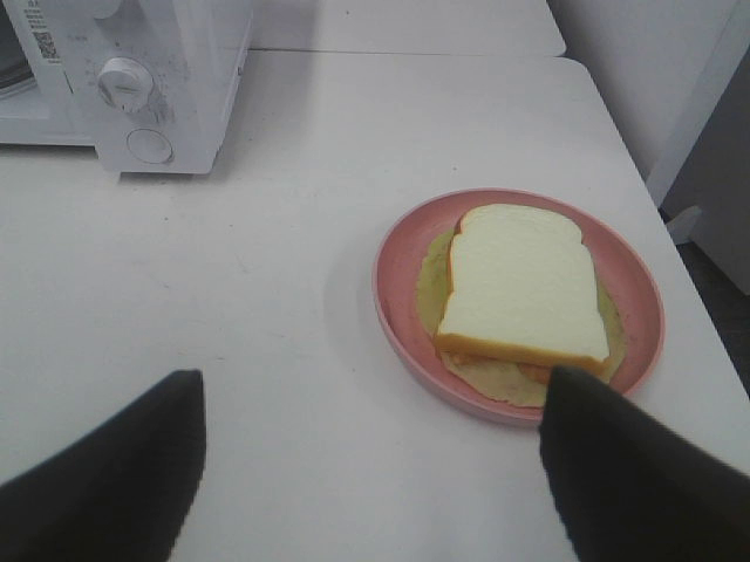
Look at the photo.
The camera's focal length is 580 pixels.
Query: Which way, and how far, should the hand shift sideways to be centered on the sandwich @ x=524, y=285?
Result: 0.107 meters to the right.
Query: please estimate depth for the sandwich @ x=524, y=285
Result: Approx. 0.398 meters.
